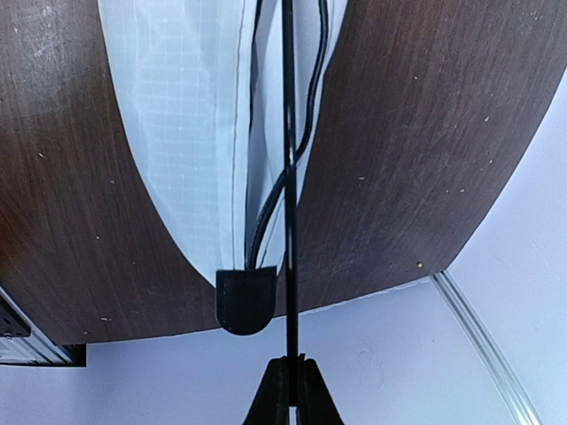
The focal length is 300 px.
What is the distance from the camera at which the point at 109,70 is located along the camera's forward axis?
143mm

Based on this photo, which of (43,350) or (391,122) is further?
(43,350)

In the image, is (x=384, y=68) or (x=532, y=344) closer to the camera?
(x=384, y=68)

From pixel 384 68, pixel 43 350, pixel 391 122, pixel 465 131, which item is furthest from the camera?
pixel 43 350

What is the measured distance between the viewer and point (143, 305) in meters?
0.31

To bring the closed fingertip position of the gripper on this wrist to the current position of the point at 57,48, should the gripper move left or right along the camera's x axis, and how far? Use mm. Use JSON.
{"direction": "left", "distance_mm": 135}

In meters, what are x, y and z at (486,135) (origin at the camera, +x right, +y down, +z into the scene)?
(0.240, -0.090, 0.300)

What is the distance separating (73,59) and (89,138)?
55mm

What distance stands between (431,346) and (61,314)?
0.60m

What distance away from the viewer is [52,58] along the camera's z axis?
0.402 feet

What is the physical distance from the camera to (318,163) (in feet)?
0.82

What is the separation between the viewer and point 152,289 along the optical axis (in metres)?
0.29

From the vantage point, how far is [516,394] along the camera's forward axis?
1.297 feet

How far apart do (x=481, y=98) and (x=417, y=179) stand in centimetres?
11.6

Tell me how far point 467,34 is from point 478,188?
0.25 meters

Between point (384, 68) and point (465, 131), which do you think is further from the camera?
point (465, 131)

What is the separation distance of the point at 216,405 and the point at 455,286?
20.50 inches

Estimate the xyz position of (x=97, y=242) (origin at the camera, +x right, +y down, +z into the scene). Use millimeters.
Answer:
(-166, 28, 225)

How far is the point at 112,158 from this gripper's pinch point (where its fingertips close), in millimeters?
178

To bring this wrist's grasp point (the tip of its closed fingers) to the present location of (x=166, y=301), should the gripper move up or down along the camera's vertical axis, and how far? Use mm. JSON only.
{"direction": "down", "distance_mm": 49}

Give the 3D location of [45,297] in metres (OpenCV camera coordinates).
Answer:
(-0.265, 0.094, 0.245)

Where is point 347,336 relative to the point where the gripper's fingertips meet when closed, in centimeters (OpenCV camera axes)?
(10.3, 16.6, 39.6)

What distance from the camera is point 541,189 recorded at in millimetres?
367

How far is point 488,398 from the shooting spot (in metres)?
0.41

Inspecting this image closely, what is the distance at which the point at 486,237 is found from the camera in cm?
48.4

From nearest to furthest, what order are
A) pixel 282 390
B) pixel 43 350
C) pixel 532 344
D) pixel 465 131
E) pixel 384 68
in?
pixel 282 390
pixel 384 68
pixel 465 131
pixel 43 350
pixel 532 344

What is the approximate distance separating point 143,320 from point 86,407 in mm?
208
